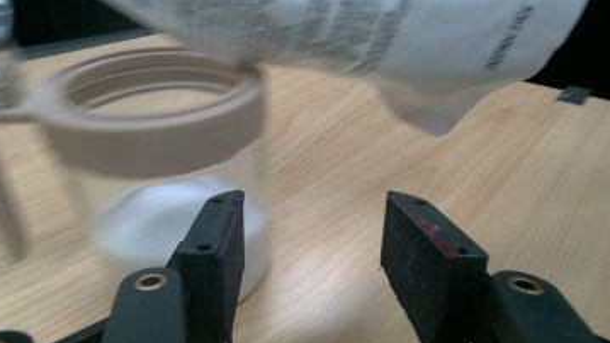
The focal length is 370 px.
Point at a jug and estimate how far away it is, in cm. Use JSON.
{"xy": [150, 160], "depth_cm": 10.7}
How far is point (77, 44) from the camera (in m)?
1.419
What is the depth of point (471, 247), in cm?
7.3
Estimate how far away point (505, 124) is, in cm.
31.3
